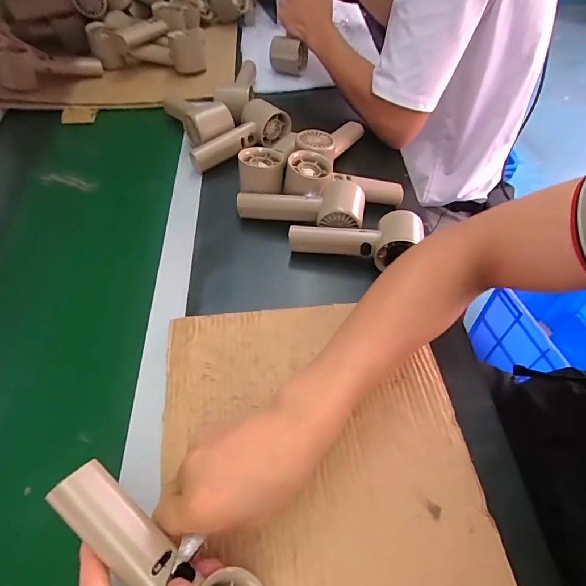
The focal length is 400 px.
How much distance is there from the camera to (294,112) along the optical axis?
0.720m

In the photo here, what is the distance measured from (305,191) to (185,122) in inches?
8.35

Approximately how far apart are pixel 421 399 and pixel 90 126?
25.03 inches

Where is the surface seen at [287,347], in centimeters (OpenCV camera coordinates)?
(-0.5, 5.7, 41.0)

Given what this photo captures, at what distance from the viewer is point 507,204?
13.69 inches

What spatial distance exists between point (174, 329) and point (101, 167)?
35.3 centimetres

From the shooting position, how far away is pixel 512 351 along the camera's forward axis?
1.003 m

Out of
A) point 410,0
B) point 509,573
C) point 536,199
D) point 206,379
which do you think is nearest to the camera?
point 509,573

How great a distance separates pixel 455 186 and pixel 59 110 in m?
0.673

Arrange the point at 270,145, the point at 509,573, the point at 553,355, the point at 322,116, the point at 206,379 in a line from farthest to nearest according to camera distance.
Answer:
the point at 553,355 → the point at 322,116 → the point at 270,145 → the point at 206,379 → the point at 509,573

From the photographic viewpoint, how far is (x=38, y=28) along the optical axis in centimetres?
74.2

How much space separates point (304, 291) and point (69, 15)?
64.8 centimetres

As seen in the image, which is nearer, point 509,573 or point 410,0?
point 509,573

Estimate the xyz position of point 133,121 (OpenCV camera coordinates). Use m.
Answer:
(-0.252, -0.269, 0.665)

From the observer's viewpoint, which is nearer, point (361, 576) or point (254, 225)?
point (361, 576)

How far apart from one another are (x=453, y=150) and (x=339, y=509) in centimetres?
62.1

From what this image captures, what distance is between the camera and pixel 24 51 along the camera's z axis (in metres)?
0.665

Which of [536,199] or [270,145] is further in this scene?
[270,145]

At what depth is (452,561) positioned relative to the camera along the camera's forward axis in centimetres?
29.3

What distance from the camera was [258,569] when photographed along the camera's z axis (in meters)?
0.290

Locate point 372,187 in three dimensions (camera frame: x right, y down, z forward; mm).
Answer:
(107, -139, 534)

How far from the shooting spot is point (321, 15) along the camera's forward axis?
666 mm

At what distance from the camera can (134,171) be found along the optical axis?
0.638 metres
